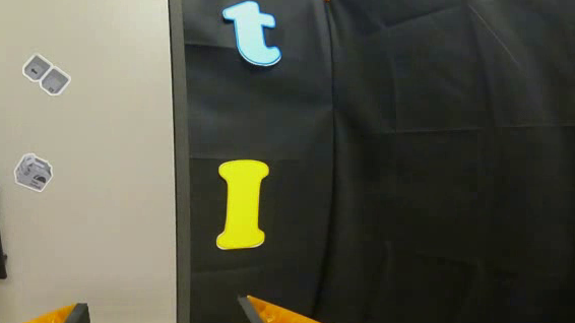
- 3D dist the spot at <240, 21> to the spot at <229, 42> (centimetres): 11.1
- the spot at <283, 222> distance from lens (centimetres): 110.6
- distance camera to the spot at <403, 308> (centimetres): 87.1
